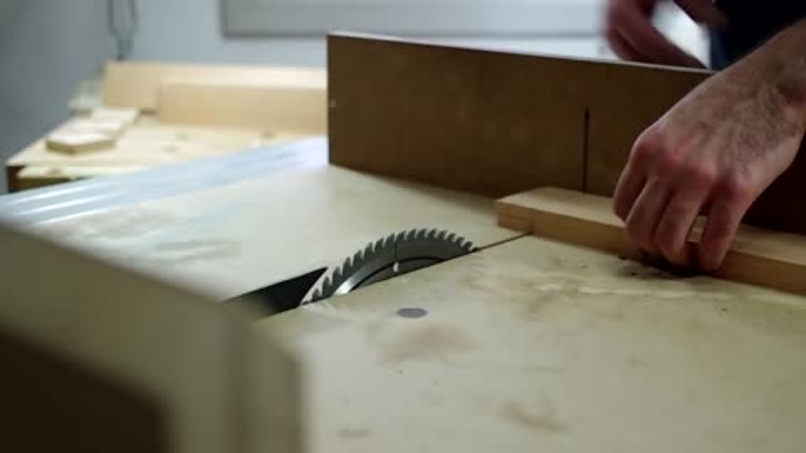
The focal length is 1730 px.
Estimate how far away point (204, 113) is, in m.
2.93
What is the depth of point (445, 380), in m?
1.45
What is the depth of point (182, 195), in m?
1.92
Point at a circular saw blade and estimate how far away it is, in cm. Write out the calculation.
Pixel: (390, 260)
Opposite edges: (303, 302), (462, 237)
Span in pixels = √((462 − 303)² + (302 − 237)²) = 172 px
Real span ≈ 16.4 cm
Depth = focal length × real span / span in pixels = 1730 × 16.4 / 172 = 165.0 cm
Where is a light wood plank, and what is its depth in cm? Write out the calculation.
Pixel: (157, 72)
Opposite edges: (104, 86), (323, 71)
Span in pixels = √((323 − 104)² + (86 − 71)²) = 220 px
Real span ≈ 38.0 cm
Depth = focal length × real span / span in pixels = 1730 × 38.0 / 220 = 298.8 cm
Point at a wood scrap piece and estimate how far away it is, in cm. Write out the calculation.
Pixel: (79, 141)
Opposite edges: (46, 141), (115, 141)
Span in pixels = 115 − 46 = 69 px
Real span ≈ 10.5 cm
Depth = focal length × real span / span in pixels = 1730 × 10.5 / 69 = 263.3 cm
